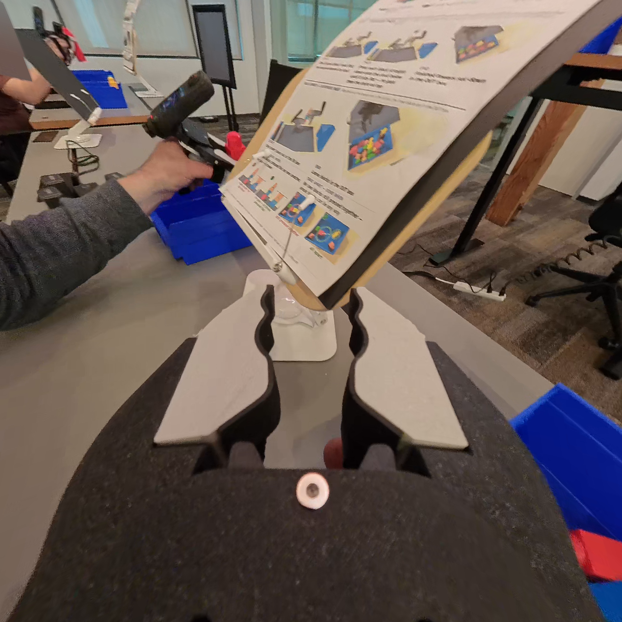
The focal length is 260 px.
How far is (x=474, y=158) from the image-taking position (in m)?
0.209

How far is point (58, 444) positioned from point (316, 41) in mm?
6294

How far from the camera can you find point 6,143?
156.2cm

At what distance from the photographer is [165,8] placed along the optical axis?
136.61 inches

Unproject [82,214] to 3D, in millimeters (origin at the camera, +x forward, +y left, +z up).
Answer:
(397, 348, 146)

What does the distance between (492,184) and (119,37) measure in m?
4.995

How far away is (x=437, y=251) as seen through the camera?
197.3 centimetres

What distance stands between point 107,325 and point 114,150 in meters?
1.185

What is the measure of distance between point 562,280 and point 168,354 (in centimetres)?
241.4

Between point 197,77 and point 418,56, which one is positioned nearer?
point 418,56

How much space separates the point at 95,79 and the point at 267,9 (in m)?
3.465

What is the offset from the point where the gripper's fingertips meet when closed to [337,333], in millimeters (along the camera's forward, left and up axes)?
(304, -45, -50)

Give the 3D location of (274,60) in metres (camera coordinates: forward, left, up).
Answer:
(1.277, 0.180, 1.225)

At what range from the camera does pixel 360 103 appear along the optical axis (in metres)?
0.291

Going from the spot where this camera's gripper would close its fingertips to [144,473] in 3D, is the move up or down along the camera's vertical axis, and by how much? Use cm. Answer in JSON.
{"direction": "down", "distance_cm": 4.5}

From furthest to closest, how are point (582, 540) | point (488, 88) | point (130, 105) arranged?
point (130, 105), point (582, 540), point (488, 88)

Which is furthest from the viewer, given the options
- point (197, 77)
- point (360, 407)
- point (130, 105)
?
point (130, 105)

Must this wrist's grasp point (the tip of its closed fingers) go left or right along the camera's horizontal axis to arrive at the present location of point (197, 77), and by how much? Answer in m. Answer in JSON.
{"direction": "left", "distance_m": 0.172}

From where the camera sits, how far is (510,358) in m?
0.426

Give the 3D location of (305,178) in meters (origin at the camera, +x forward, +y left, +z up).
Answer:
(0.317, 0.006, 0.161)

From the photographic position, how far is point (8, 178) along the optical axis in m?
1.654

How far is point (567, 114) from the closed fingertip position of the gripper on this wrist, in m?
2.655

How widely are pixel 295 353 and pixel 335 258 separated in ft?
0.663

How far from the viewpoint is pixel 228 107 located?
5.468 feet

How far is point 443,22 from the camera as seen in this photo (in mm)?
271

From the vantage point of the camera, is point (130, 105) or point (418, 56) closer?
point (418, 56)

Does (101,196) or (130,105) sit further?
(130,105)
